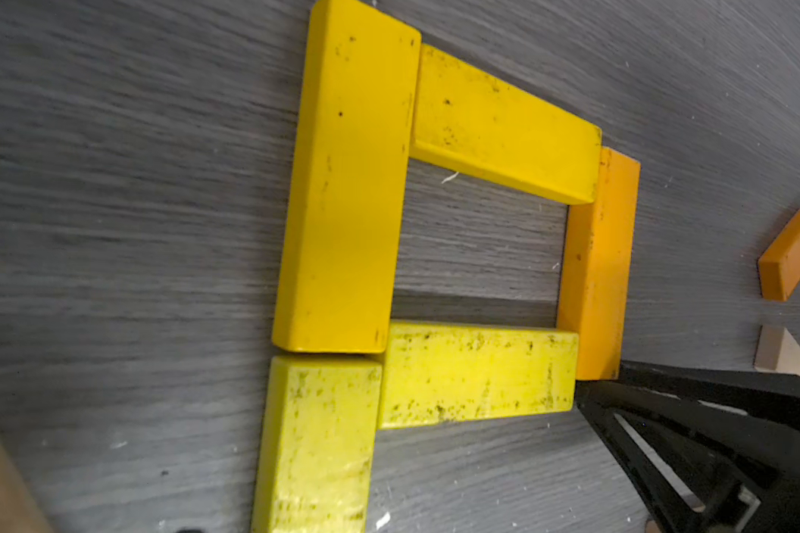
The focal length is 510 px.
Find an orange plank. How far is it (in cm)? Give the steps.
Location: (599, 223)
Endpoints: (584, 379), (608, 149)
Apparent span = sqrt((608 - 584)^2 + (379 - 149)^2) = 231 px
Actual span: about 8.9 cm
Distance = focal length * actual span / apparent span = 510 * 8.9 / 231 = 19.6 cm
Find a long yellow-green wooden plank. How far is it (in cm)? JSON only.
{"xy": [311, 491], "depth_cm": 13.5}
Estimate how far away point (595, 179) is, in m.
0.206
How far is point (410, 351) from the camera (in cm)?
15.3
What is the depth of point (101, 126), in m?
0.115
